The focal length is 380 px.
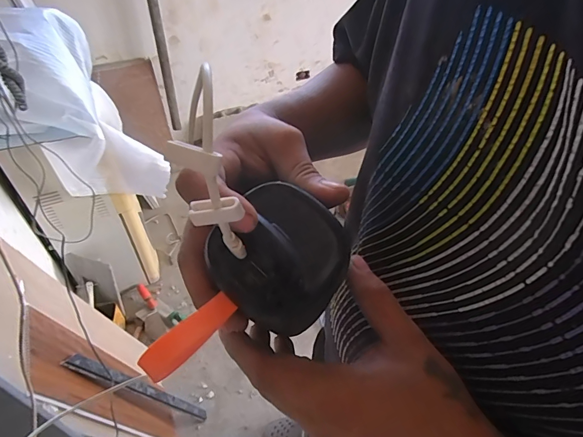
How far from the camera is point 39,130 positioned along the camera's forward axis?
0.974 m

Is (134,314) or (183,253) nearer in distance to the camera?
(183,253)

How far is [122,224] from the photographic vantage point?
4.515ft

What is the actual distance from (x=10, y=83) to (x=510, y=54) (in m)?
0.712

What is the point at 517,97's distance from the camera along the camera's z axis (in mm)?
193

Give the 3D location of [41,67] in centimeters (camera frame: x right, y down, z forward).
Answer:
(-60.4, -36.5, 92.0)

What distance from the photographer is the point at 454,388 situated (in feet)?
0.725

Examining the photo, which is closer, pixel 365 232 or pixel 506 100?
pixel 506 100

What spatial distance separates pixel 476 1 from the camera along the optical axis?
207mm

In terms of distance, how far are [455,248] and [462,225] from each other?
0.016 meters

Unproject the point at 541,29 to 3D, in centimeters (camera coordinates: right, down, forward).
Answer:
(11.9, -9.1, 18.2)

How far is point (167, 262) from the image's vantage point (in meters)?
1.708

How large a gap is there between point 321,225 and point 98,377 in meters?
0.904

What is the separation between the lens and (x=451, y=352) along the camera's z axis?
250 millimetres

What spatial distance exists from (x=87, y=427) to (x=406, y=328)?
2.862 feet

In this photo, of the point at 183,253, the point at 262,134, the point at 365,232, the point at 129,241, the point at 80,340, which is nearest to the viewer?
the point at 183,253

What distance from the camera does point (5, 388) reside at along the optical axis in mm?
538

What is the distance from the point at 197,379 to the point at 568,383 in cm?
134.1

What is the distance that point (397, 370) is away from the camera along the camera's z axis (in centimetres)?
21.9

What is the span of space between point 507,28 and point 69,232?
135.0 centimetres

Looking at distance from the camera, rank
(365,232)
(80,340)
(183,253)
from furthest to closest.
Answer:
(80,340), (365,232), (183,253)

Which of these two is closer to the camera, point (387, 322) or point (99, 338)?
point (387, 322)

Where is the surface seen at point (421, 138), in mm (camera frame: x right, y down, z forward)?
(81, -50, 238)
